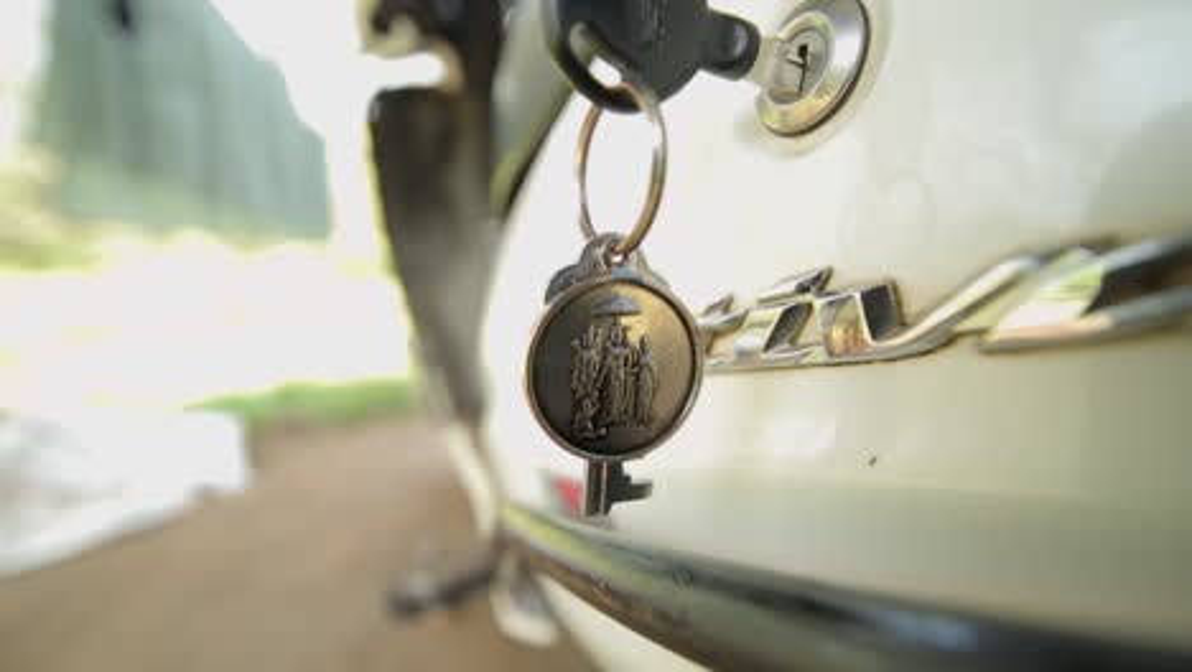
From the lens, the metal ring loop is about 6.4 inches away.
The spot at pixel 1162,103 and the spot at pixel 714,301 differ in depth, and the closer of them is the spot at pixel 1162,103.
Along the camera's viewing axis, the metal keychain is 6.5 inches out.
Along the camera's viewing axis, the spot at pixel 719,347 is 7.1 inches out.
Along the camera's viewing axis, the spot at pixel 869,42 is 6.4 inches out.
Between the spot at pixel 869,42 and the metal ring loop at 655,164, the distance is 1.8 inches.
